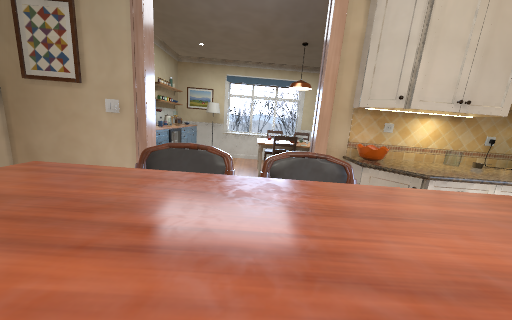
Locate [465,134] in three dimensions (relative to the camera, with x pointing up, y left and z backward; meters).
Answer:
(0.238, -1.958, -1.850)

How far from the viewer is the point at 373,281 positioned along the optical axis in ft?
0.569

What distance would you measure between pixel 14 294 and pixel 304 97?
6.076 metres

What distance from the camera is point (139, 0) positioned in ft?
5.274

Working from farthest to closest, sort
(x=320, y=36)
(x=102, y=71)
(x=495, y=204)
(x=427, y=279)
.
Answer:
(x=320, y=36), (x=102, y=71), (x=495, y=204), (x=427, y=279)

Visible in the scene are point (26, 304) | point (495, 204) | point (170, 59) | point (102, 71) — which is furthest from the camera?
point (170, 59)

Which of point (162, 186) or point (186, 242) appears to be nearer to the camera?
point (186, 242)

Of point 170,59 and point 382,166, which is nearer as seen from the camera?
point 382,166

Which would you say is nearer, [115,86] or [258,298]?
[258,298]

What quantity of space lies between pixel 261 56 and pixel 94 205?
5386mm

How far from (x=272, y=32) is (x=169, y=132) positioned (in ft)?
8.771

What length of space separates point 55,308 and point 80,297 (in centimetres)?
1.2

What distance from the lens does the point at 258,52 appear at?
15.323 ft

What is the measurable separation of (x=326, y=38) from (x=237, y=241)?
6.637 ft

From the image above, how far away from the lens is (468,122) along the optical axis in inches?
71.96

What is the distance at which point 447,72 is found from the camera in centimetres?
145.6

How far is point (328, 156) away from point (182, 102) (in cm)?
570.6

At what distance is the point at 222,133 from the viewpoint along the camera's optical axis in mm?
5902

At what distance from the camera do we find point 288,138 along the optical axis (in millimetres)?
3383

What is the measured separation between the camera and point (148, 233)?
216 mm

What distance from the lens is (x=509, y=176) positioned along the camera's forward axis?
1480 mm

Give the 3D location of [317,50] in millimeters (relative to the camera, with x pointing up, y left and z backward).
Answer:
(2353, -1322, -4252)

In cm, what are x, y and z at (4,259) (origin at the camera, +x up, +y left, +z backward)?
(-8.3, 21.0, -16.6)
